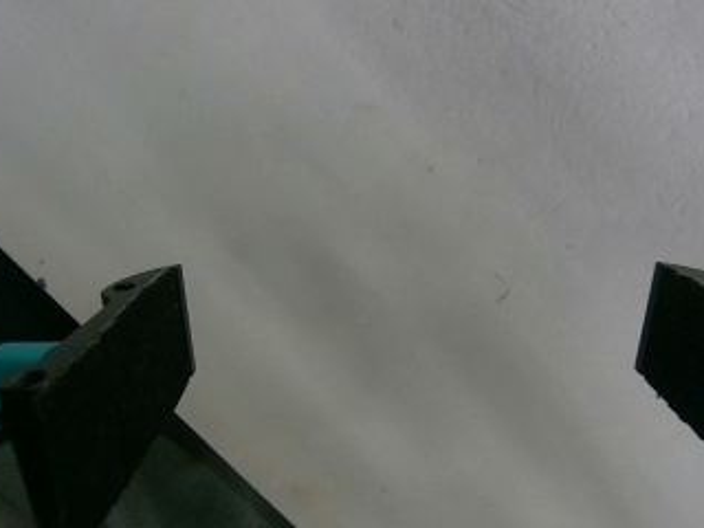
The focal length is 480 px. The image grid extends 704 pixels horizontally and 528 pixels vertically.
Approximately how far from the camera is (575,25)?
121 mm

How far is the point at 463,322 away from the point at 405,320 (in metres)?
0.016

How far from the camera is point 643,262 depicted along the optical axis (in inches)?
5.16

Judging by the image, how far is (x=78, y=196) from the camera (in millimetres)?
136

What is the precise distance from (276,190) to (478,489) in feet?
0.358

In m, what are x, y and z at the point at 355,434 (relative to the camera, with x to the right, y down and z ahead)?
(0.001, 0.052, 0.145)

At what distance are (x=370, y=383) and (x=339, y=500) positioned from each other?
0.132 ft

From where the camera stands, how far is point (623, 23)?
0.121 metres

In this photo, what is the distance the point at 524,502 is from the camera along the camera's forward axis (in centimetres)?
14.6

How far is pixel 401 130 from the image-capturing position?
12.8 centimetres

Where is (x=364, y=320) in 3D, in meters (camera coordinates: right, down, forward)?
(0.004, 0.016, 0.138)

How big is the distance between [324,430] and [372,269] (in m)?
0.052

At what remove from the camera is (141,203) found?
5.34 inches

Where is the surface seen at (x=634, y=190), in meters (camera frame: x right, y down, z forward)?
(0.077, -0.020, 0.128)

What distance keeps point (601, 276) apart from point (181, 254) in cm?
11.9

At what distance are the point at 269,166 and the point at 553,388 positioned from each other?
10.4 centimetres

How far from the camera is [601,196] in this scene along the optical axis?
0.129 m

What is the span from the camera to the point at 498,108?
0.414 ft
